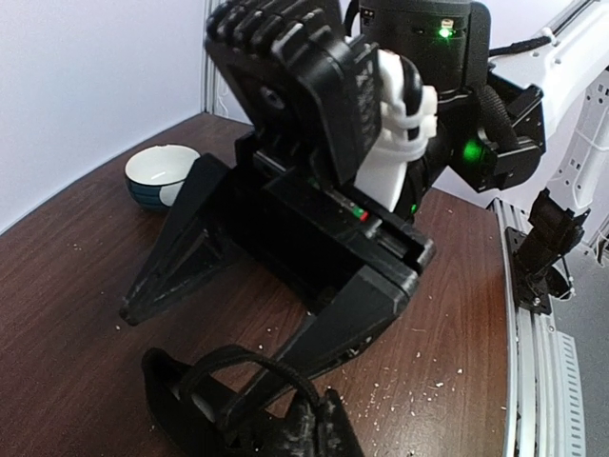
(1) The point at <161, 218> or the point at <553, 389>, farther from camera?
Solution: point at <161, 218>
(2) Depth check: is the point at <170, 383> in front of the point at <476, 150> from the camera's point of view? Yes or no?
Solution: No.
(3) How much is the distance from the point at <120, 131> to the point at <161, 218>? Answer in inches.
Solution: 10.8
